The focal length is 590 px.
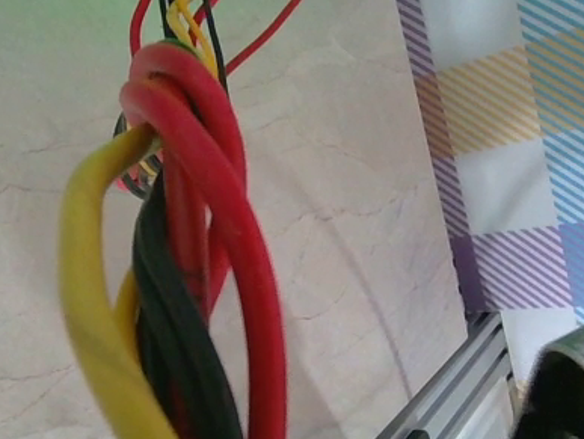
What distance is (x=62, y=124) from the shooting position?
273 millimetres

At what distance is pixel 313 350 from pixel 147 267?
348 mm

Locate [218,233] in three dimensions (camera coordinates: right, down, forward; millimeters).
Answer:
(-8, 2, 65)

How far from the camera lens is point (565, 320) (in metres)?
0.619

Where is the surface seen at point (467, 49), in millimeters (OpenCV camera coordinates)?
(169, -165, 604)

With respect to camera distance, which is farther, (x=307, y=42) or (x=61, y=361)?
(x=307, y=42)

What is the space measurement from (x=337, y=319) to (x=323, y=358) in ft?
0.103

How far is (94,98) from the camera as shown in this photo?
288 millimetres

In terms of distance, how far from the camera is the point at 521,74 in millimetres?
582

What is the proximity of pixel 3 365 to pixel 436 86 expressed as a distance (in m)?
0.515

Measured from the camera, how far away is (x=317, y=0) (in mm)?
451

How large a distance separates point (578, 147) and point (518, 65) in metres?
0.094

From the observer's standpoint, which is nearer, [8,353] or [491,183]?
[8,353]

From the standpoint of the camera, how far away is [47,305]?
0.254m

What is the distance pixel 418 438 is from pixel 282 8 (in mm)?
344

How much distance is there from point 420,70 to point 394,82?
11.9cm

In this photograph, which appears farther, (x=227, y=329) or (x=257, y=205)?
(x=257, y=205)

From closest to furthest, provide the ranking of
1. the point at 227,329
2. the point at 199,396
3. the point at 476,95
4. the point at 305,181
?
1. the point at 199,396
2. the point at 227,329
3. the point at 305,181
4. the point at 476,95

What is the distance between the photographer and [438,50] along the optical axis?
0.619 meters

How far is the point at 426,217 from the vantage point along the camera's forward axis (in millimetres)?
547

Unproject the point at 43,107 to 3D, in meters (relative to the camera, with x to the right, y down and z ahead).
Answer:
(-0.113, -0.051, 0.266)

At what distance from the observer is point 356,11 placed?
0.493 m

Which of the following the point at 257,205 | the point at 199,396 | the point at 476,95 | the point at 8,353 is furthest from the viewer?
the point at 476,95
